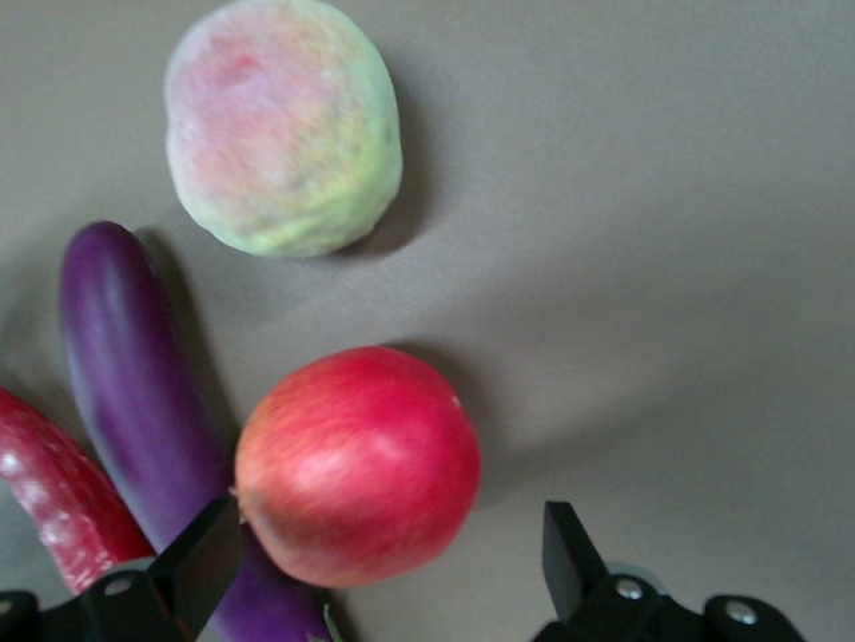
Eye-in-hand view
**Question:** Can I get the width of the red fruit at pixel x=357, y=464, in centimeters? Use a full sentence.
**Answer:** The red fruit at pixel x=357, y=464 is approximately 7.6 cm in width.

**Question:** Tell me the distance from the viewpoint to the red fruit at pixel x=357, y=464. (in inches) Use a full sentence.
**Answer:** The camera is separated from the red fruit at pixel x=357, y=464 by 5.9 in.

